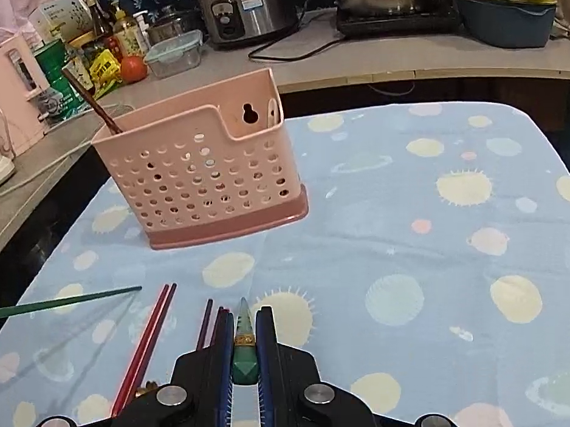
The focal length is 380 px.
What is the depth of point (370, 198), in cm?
37.3
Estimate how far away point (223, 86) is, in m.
0.36
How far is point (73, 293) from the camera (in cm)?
40.8
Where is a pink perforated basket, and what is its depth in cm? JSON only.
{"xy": [201, 164], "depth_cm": 34.6}
